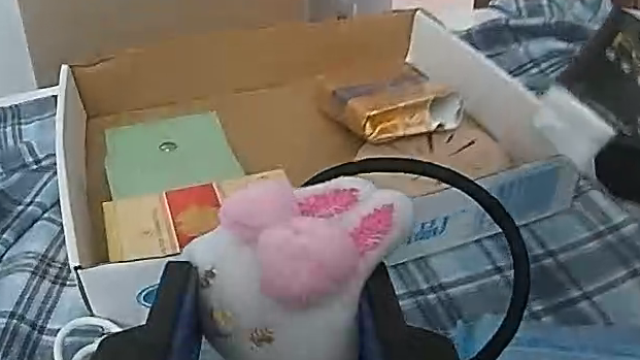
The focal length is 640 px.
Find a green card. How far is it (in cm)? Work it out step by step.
Pixel: (169, 152)
Endpoints: (105, 165), (228, 145)
Size in pixels = √((228 − 105)² + (165 − 145)²) = 125 px
Physical size ≈ 6.9 cm
Depth = focal length × physical size / size in pixels = 640 × 6.9 / 125 = 35.3 cm
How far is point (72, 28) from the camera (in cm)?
107.3
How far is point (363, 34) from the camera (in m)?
0.42
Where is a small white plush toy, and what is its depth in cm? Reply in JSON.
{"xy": [283, 264], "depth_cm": 10.7}
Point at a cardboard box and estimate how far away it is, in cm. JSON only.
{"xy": [255, 77], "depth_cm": 41.3}
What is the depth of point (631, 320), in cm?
23.2
